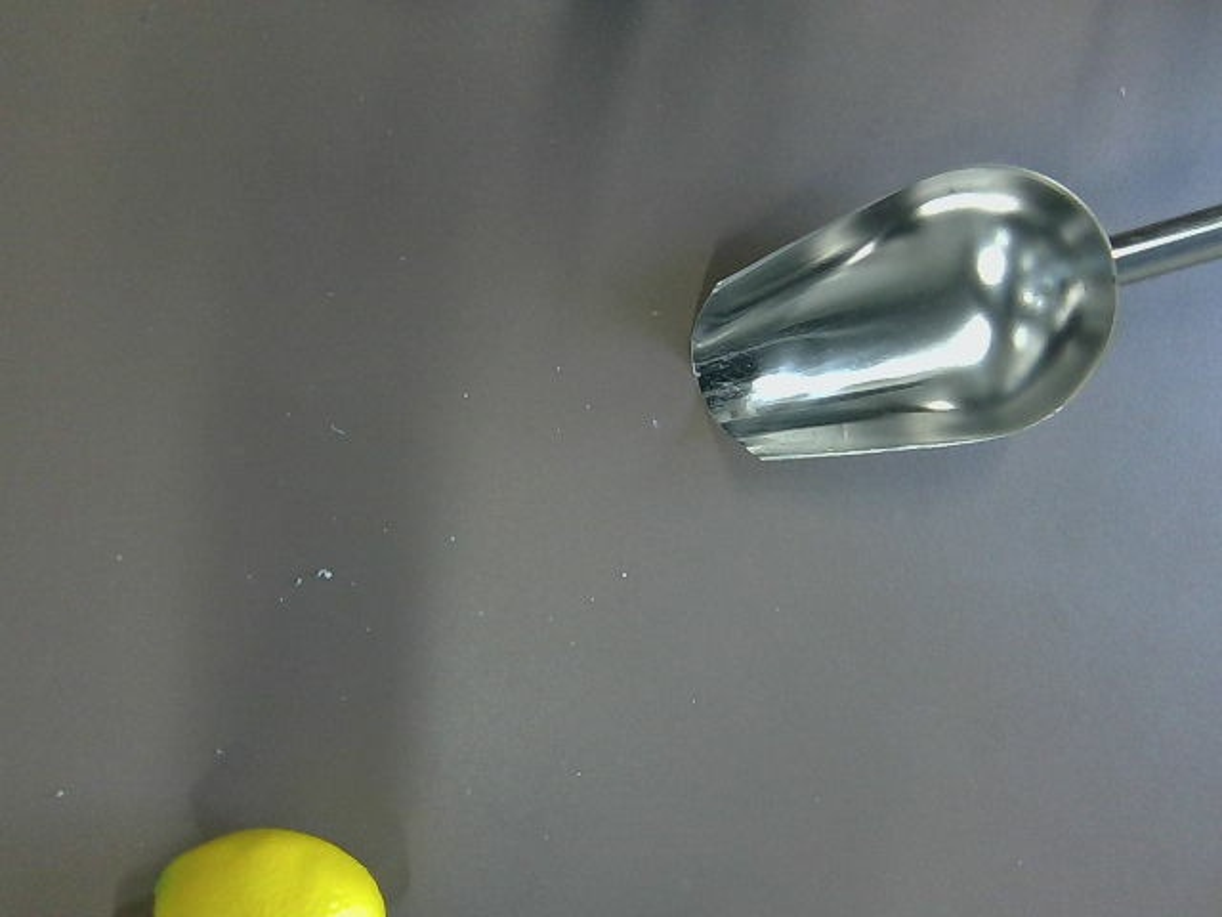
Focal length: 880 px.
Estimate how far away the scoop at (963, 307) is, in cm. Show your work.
Actual size ≈ 16.7 cm
Opposite edges: (717, 421), (1140, 227)
Size in pixels = √((1140 - 717)² + (421 - 227)²) = 465 px
Depth = focal length · actual size / size in pixels = 880 · 16.7 / 465 = 31.6 cm
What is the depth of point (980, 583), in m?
0.367
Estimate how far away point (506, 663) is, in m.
0.359
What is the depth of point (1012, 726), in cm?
37.6
